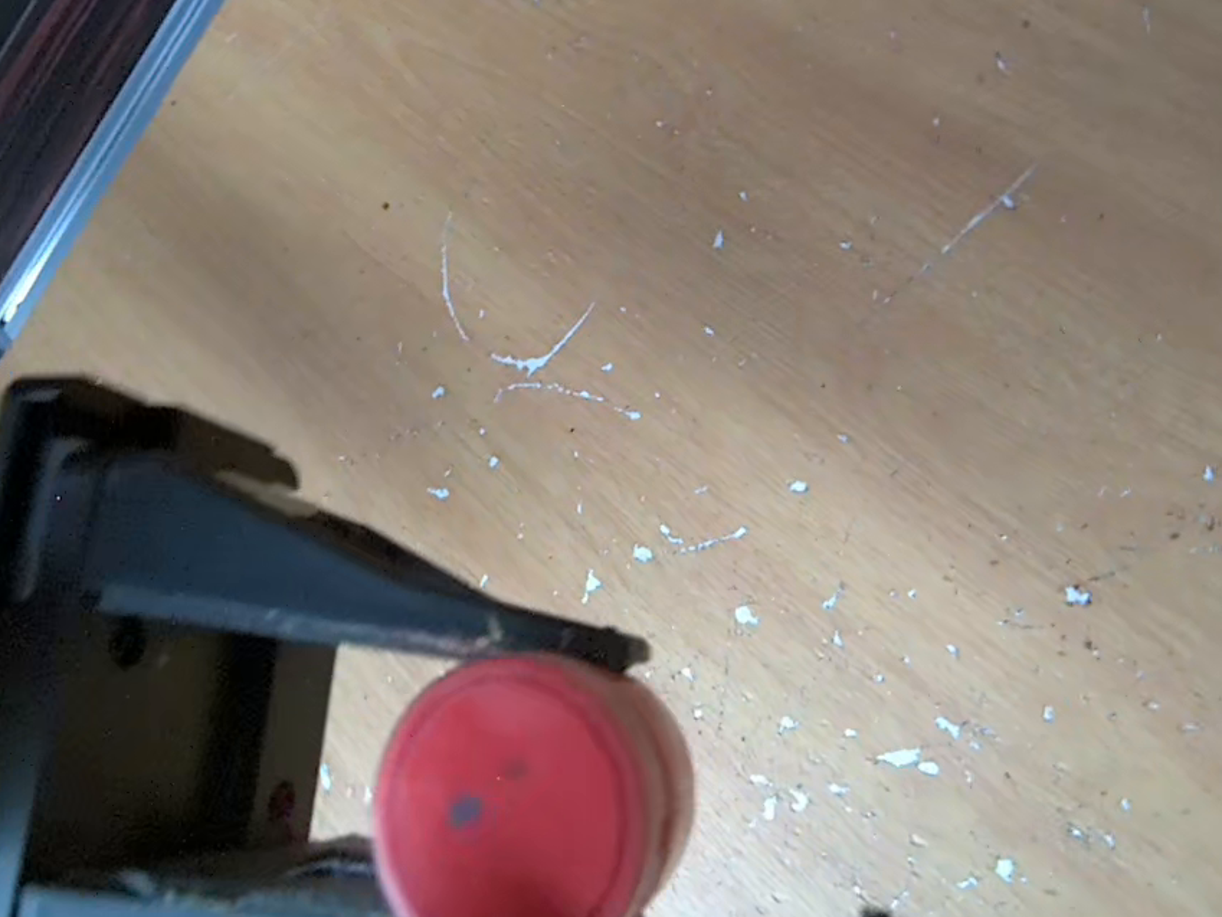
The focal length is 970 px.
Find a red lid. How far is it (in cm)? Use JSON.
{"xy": [511, 803], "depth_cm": 10.4}
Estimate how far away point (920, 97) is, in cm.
39.0
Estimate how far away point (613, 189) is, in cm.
44.3
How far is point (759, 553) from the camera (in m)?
0.385
